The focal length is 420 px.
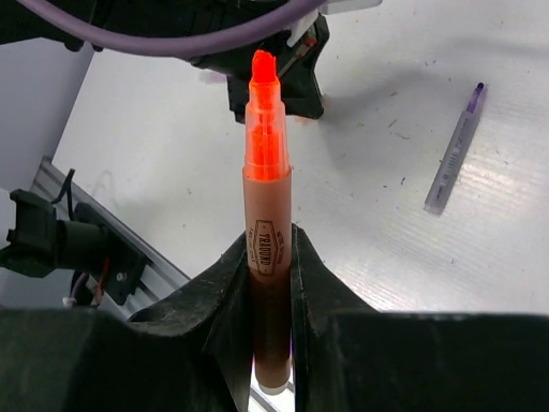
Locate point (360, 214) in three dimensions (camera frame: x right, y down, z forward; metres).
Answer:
(0.074, 0.007, 0.358)

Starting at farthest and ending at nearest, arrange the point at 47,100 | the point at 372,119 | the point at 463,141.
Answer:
the point at 47,100 → the point at 372,119 → the point at 463,141

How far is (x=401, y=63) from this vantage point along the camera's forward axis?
0.357 meters

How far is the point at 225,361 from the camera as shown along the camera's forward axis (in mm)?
78

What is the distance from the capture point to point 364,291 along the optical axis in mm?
344

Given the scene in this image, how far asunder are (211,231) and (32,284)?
0.433m

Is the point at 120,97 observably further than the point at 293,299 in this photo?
Yes

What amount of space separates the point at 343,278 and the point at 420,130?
0.455 ft

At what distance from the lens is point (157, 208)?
0.541m

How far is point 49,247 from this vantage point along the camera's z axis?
496 millimetres

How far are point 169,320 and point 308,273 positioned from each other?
39 millimetres

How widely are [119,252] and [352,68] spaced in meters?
0.373

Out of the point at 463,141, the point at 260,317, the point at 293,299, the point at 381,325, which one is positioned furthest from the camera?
the point at 463,141

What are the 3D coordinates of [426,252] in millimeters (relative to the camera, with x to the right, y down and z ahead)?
(115, 35, 317)

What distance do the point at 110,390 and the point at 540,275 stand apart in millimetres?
298

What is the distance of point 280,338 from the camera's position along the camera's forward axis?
11.6cm

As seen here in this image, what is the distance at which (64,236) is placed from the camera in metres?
0.531

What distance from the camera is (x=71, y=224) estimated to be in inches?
21.48

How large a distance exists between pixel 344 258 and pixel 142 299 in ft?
0.934

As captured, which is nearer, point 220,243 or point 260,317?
point 260,317

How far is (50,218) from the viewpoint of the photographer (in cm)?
51.5

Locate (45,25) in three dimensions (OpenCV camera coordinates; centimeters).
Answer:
(-12.4, -9.8, 22.5)

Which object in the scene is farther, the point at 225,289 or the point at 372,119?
the point at 372,119
